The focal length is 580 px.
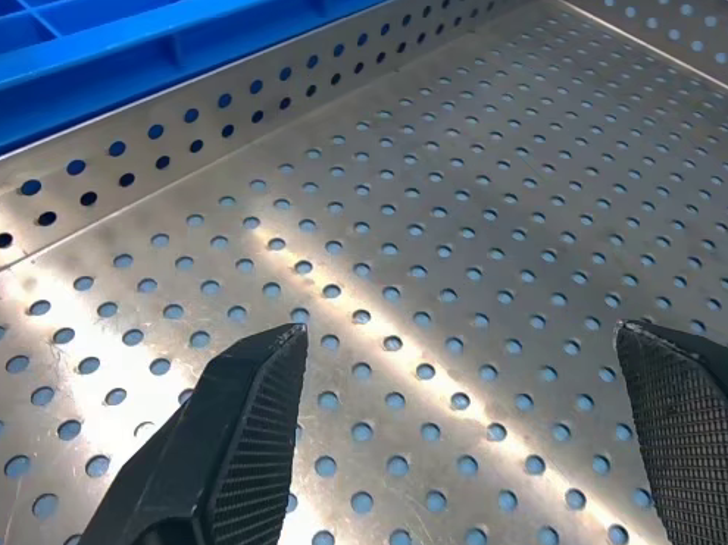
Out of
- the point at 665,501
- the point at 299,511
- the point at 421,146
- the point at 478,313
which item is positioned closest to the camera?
the point at 665,501

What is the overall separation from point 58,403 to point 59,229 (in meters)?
0.070

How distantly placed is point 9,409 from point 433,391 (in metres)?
0.136

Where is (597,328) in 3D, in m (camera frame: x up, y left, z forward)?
(-0.022, -0.094, 0.229)

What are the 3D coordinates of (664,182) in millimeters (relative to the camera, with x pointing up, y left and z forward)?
(46, -154, 289)

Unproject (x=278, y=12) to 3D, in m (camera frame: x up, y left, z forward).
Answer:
(0.113, 0.037, 0.253)

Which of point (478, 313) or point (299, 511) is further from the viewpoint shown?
point (478, 313)

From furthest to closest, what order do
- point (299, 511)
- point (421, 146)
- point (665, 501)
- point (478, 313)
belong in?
1. point (421, 146)
2. point (478, 313)
3. point (299, 511)
4. point (665, 501)

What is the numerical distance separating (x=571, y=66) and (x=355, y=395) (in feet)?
0.840

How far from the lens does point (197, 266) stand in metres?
0.226

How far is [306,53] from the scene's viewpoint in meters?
0.264

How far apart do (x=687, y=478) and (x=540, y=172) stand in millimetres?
227

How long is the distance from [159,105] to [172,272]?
0.063 metres

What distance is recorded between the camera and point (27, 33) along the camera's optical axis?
238mm

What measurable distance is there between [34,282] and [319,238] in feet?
0.346

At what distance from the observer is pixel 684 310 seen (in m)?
0.241

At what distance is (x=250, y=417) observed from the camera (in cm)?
7.2

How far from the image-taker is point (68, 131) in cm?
20.1

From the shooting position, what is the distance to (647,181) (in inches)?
11.37

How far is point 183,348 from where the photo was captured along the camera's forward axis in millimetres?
204

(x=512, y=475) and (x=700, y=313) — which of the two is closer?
(x=512, y=475)

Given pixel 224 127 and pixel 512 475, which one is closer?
pixel 512 475

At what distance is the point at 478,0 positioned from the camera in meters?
0.340
